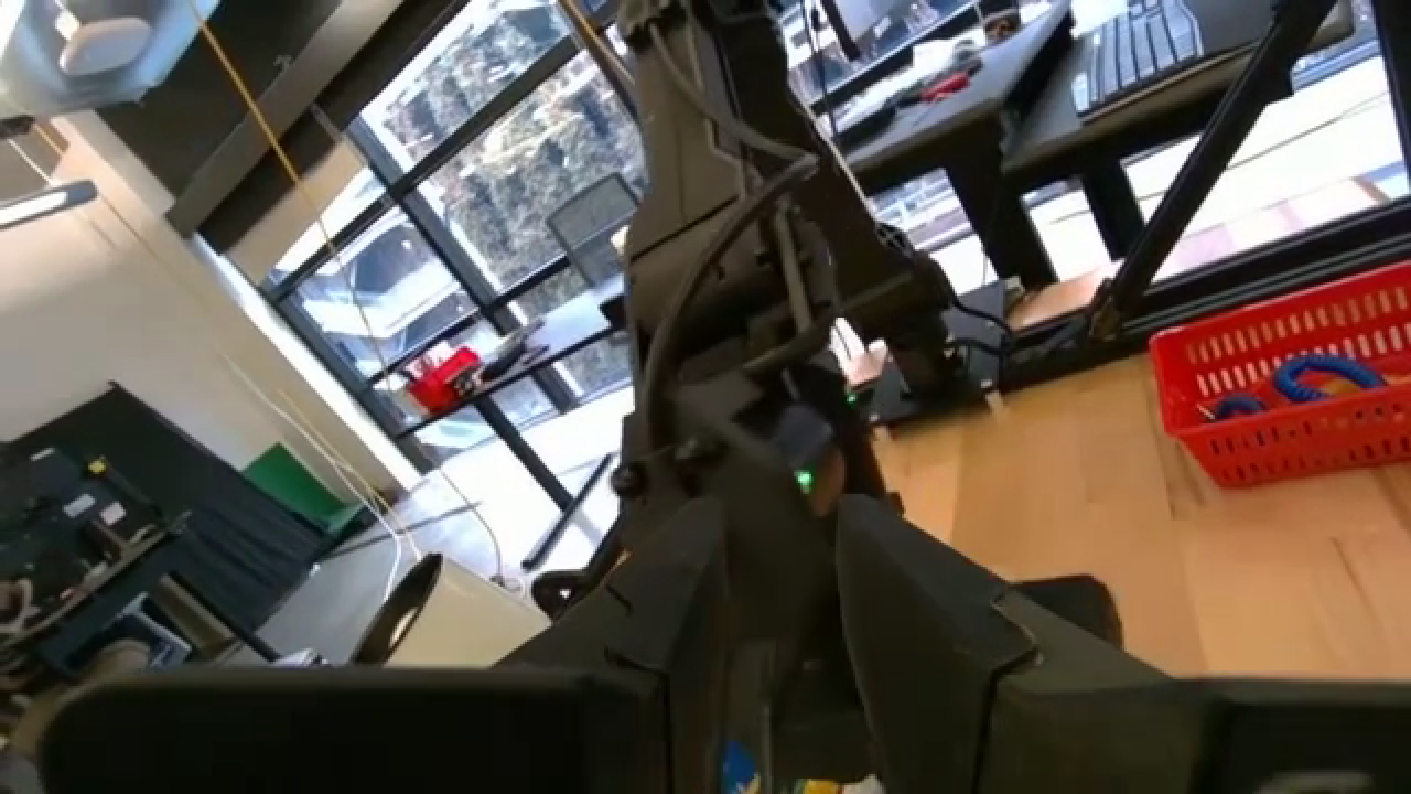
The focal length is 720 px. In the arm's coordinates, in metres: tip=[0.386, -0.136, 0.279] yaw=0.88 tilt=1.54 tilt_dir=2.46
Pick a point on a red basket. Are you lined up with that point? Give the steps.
Red basket: pixel (1290, 398)
Going straight down, the gripper lands: below the image
Error right in the image ≈ 0.234 m
Error up in the image ≈ 0.278 m
Image right, in the arm's axes = (cos(yaw), sin(yaw)) = (cos(0.88), sin(0.88)) = (0.637, 0.771)
Image up, in the arm's axes = (-sin(yaw), cos(yaw)) = (-0.771, 0.637)
Move = error right · image right + error up · image up = 0.234 · (0.637, 0.771) + 0.278 · (-0.771, 0.637) = (-0.065, 0.358) m
Target = tip + move = (0.386, -0.136) + (-0.065, 0.358) = (0.321, 0.222) m
Length of the move = √((-0.065)² + 0.358²) = 0.364 m
Lined up (within 0.02 m)? 0.364 ≥ 0.02, so no
